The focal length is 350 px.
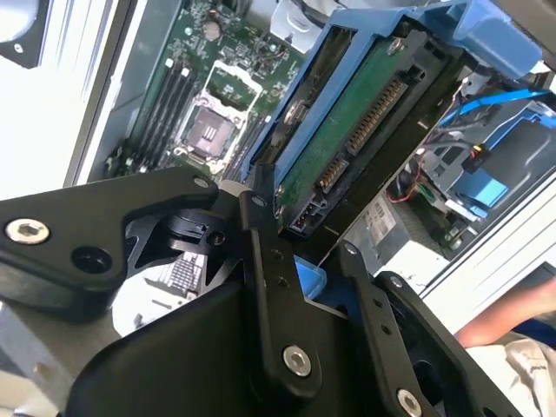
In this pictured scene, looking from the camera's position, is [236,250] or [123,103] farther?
[123,103]

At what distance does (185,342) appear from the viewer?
67 mm

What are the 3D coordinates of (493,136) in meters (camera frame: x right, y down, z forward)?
(0.236, -0.076, 0.370)

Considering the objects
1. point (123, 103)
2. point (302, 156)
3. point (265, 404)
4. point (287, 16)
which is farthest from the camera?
point (123, 103)

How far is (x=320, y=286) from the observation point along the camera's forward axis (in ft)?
0.393

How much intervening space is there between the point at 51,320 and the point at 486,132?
39.1 cm

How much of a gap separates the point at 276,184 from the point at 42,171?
0.521 metres

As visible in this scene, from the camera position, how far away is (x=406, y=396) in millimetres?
70

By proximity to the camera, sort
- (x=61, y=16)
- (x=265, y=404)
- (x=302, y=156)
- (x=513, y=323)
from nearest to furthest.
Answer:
1. (x=265, y=404)
2. (x=302, y=156)
3. (x=61, y=16)
4. (x=513, y=323)

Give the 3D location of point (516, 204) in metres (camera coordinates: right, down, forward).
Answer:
(0.251, -0.002, 0.356)

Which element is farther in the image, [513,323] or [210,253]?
[513,323]

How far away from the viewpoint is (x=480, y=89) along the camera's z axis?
35.5 cm

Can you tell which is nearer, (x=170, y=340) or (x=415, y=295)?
(x=170, y=340)

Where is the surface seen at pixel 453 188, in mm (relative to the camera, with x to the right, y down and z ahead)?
(199, -21, 384)

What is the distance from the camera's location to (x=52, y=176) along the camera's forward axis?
0.528 m

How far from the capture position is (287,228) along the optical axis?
126 mm

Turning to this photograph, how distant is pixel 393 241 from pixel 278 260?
1.119 ft

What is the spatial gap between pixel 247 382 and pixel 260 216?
0.051m

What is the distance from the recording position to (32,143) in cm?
50.1

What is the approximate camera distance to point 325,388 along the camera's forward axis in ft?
0.233

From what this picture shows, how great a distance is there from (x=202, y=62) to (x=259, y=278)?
406 millimetres

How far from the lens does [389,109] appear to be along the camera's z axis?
10.7 centimetres

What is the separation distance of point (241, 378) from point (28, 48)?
0.538 m
